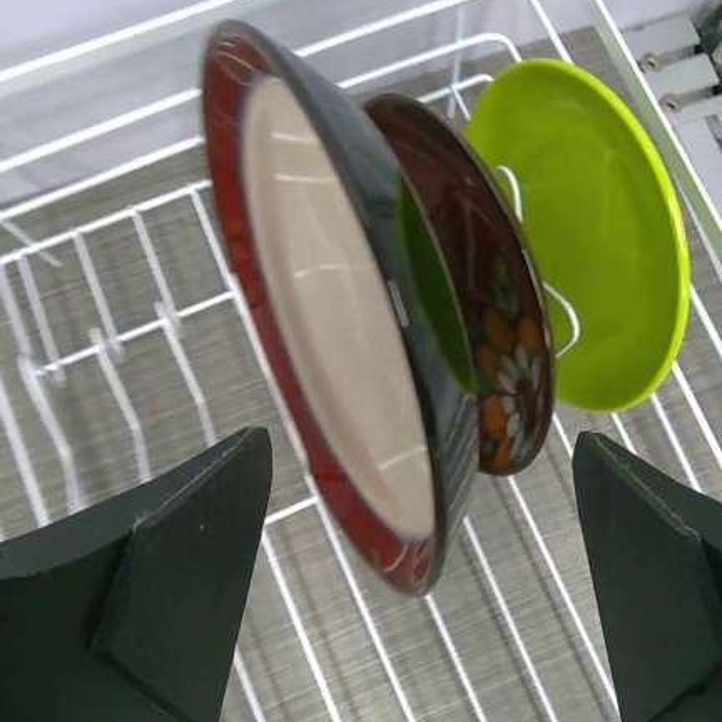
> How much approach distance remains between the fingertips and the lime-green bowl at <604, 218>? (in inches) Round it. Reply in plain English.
That'd be 5 inches.
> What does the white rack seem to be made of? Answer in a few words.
Coated metal wire
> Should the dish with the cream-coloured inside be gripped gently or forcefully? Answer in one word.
Gently
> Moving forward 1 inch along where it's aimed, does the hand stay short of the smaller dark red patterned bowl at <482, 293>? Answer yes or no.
Yes
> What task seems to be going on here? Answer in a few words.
Loading or unloading a rack
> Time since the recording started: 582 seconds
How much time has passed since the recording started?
582 seconds have passed since the recording started.
